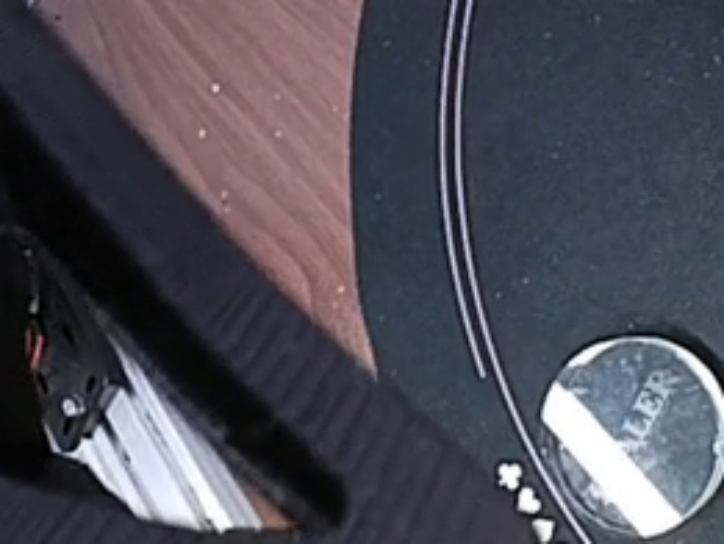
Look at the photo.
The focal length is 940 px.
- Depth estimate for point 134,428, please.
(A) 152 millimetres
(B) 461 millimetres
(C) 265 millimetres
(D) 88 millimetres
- B
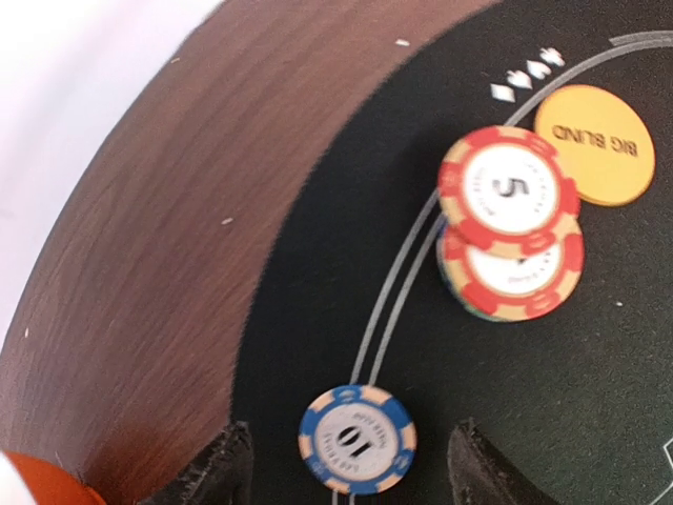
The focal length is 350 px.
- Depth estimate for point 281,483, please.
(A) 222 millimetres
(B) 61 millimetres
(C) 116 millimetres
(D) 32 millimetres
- C
